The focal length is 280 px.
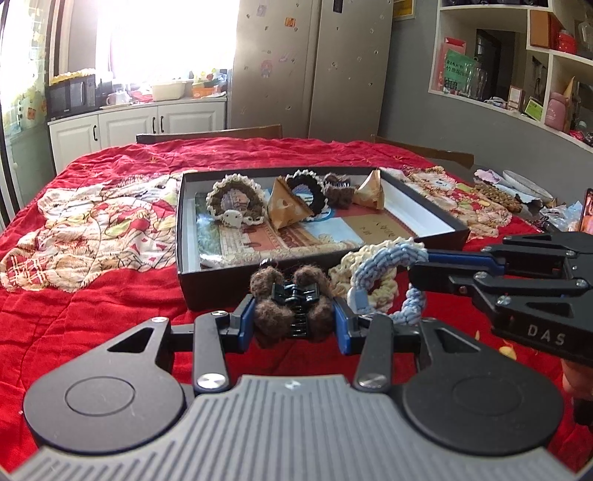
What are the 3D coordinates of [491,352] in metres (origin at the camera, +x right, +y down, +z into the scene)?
(0.059, 0.035, 0.062)

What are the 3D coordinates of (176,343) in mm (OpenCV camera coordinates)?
(-44, 40, 90)

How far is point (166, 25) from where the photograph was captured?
154.4 cm

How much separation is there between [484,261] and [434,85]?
144.9 centimetres

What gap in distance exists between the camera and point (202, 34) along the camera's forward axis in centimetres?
167.1

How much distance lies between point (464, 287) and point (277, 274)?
0.11m

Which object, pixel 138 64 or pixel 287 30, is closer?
pixel 287 30

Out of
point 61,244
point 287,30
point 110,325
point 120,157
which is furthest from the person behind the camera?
point 287,30

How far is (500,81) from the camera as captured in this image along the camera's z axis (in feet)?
6.41

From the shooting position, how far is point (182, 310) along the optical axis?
0.684 feet

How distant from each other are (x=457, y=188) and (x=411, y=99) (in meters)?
1.11

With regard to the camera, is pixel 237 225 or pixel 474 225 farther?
pixel 474 225

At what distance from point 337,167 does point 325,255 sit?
0.818ft

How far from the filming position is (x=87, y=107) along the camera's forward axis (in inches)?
52.75

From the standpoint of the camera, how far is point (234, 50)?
1.17 meters

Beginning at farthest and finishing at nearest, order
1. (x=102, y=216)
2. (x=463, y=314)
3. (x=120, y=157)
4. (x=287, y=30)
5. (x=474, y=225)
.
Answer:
(x=287, y=30)
(x=120, y=157)
(x=474, y=225)
(x=102, y=216)
(x=463, y=314)

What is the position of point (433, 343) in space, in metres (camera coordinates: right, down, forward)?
(0.045, 0.035, 0.076)

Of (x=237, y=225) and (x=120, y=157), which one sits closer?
(x=237, y=225)

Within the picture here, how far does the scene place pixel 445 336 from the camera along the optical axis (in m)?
0.08

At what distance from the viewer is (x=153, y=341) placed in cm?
7.6

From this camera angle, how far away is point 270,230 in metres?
0.31

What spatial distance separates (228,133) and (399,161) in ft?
1.72

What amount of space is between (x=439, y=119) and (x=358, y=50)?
24.20 inches
